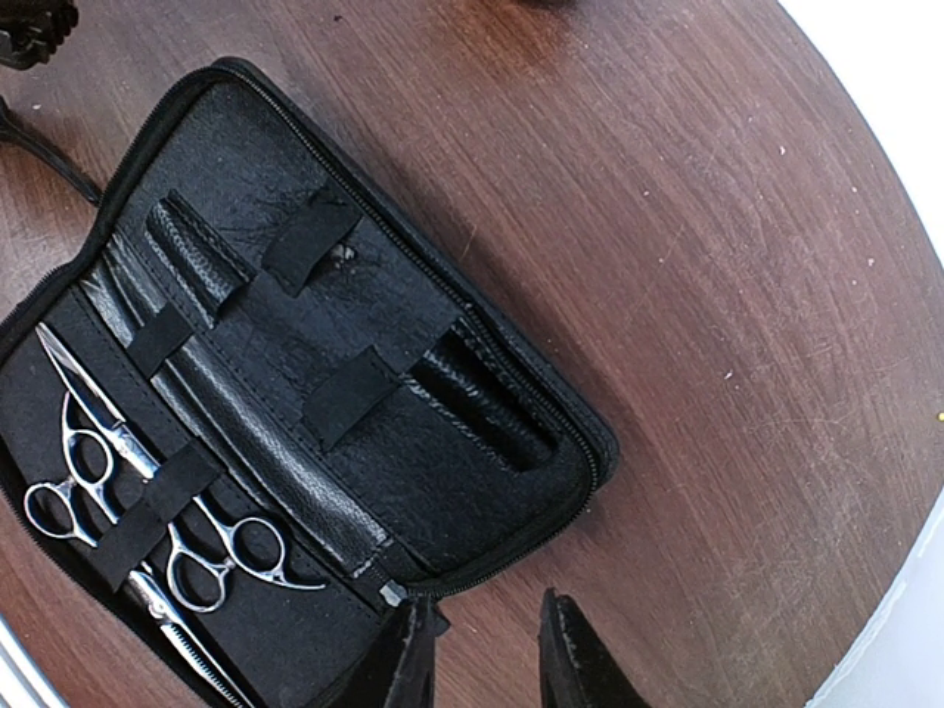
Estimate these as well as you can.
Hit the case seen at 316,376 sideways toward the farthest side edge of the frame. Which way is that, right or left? Right.
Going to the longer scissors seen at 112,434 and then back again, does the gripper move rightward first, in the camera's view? No.
